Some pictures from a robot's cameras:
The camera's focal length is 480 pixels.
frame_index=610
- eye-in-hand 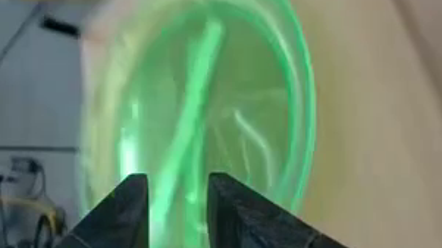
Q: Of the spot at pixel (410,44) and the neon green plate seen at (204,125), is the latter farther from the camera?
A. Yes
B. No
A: A
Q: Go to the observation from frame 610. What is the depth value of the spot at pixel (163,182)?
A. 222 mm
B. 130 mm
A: A
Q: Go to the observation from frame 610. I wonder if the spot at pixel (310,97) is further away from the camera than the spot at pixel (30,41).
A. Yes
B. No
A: B
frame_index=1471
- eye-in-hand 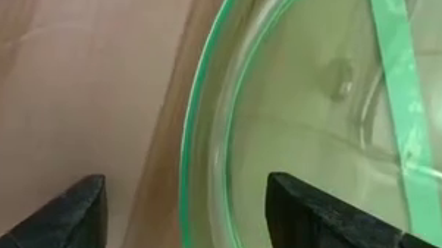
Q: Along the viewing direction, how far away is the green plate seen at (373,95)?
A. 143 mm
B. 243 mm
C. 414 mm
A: A
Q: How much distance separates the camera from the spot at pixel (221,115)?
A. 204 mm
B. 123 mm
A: B
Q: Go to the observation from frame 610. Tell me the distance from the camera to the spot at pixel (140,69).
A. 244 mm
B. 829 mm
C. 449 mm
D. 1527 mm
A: A
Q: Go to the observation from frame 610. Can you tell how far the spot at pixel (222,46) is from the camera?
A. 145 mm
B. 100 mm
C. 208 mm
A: C
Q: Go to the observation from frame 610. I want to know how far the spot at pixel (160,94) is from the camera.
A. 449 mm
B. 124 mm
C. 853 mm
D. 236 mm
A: D
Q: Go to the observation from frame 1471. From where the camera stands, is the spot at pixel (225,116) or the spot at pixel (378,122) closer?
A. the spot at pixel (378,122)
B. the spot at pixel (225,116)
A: B
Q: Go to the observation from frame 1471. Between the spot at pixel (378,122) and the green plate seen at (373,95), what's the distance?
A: 8 mm
